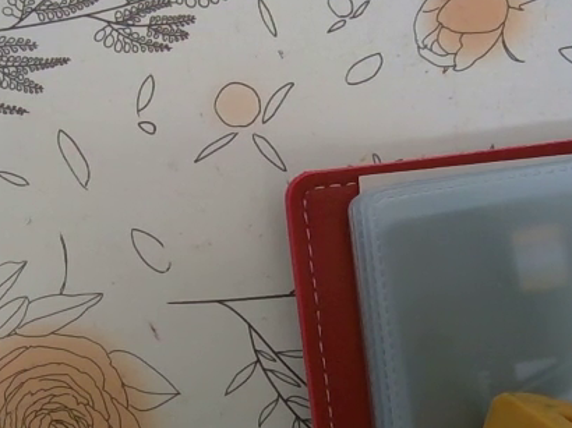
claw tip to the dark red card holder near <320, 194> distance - 4.6 centimetres.
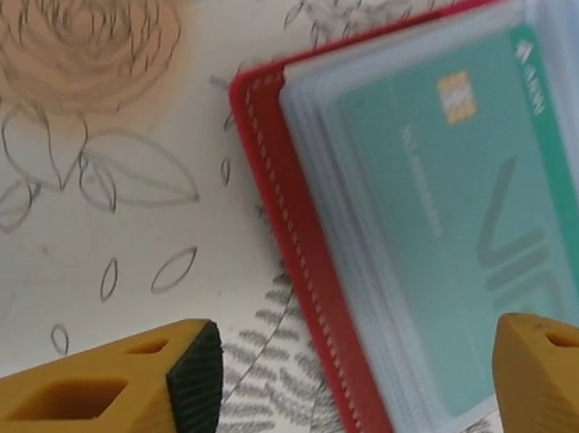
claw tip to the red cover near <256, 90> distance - 5.6 centimetres.
